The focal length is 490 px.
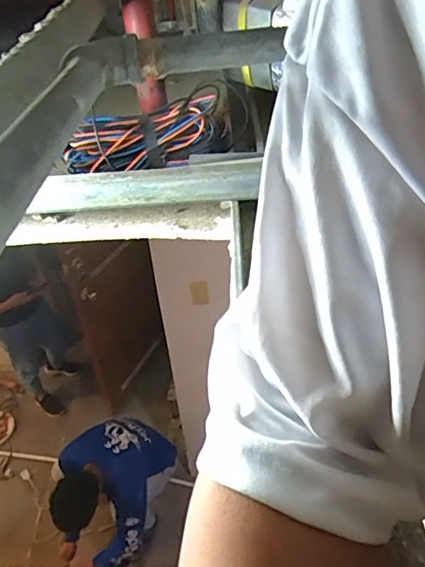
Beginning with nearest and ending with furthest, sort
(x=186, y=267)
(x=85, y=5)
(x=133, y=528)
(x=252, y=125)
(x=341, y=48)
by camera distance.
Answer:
(x=341, y=48) → (x=85, y=5) → (x=252, y=125) → (x=186, y=267) → (x=133, y=528)

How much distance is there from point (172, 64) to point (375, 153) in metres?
0.186

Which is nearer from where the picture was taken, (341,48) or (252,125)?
(341,48)

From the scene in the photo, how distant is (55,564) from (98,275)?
1.314 m

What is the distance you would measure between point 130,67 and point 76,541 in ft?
7.887

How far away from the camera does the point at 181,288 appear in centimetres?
193.6

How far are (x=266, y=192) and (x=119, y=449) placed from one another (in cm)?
215.3

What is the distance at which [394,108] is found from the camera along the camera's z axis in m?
0.150

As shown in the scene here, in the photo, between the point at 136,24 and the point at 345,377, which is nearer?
the point at 345,377

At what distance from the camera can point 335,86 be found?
164 millimetres

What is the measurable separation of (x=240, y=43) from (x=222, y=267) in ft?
3.429

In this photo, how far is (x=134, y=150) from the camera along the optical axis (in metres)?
0.644

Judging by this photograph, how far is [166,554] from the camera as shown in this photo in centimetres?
237.5

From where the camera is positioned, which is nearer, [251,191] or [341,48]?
[341,48]

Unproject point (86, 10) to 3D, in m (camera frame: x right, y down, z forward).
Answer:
(-0.137, -0.295, 0.527)

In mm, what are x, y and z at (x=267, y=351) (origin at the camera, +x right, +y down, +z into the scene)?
(25, 30, 221)

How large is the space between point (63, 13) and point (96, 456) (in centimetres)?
196.2

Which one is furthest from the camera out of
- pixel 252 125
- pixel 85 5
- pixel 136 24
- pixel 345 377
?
pixel 252 125

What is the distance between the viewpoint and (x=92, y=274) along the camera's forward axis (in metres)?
2.407

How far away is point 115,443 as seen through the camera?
2187 millimetres

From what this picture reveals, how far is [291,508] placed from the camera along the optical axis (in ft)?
0.690

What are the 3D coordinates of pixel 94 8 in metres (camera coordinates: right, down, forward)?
(-0.135, -0.316, 0.559)

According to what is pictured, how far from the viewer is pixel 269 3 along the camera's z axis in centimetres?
69.1
